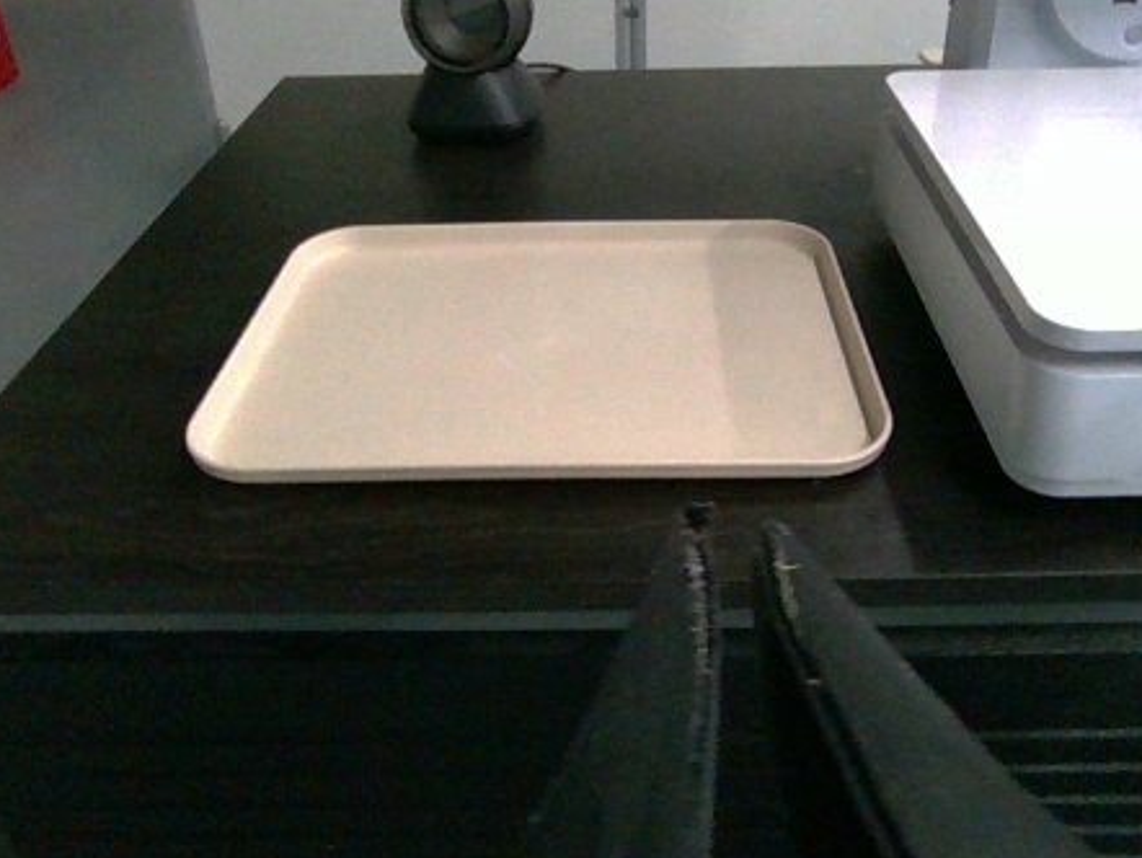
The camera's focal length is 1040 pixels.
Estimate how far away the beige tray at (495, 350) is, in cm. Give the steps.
Physical size ~ 29.8 cm
Edges: (233, 353), (863, 348)
Size in the image = sqrt((863 - 233)**2 + (353 - 348)**2) = 630 px
Distance from the camera = focal length * physical size / size in the image = 1040 * 29.8 / 630 = 49.2 cm
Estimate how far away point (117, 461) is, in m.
0.45
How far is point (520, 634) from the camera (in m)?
0.38
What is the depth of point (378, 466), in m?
0.42
